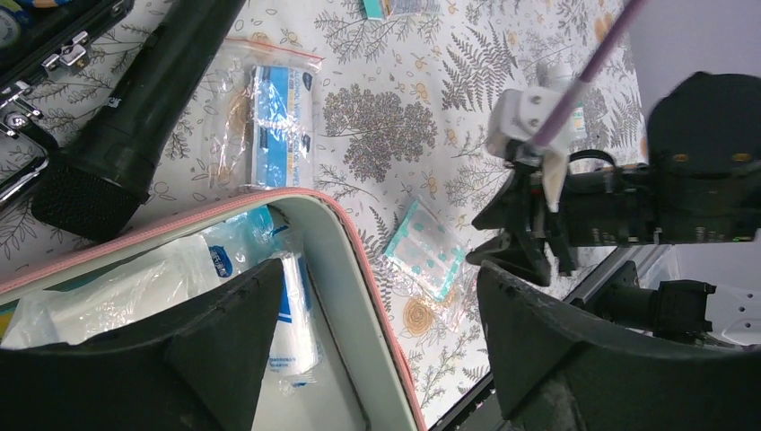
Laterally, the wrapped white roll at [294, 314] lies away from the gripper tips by fifty-seven millimetres to the left.
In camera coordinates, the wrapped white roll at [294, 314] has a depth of two hundred fifty-eight millimetres.
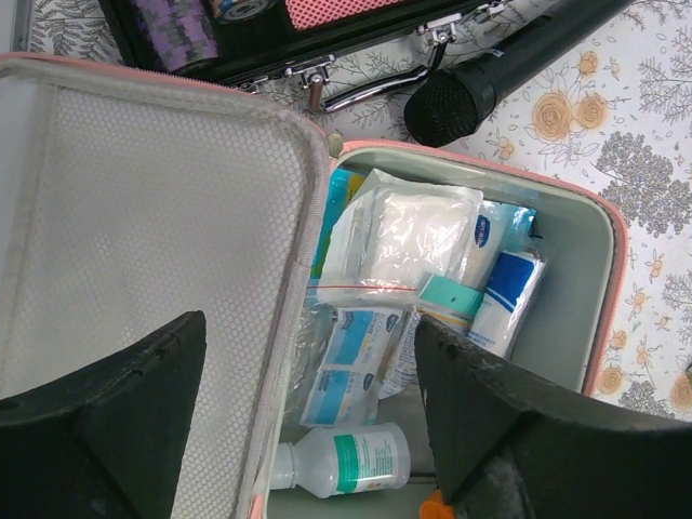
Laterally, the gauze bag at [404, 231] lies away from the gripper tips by sixty-two millimetres to the right.
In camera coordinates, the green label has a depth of three hundred eight millimetres.
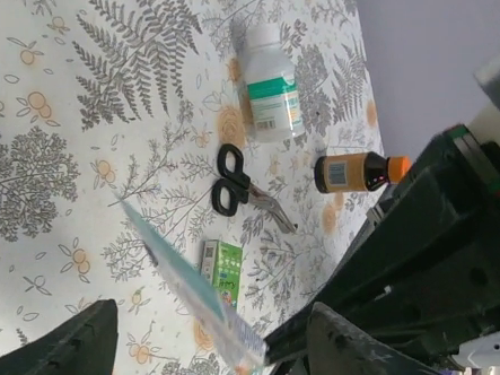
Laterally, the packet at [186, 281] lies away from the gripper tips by nine millimetres to the left.
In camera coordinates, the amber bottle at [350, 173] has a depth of five hundred forty-seven millimetres.
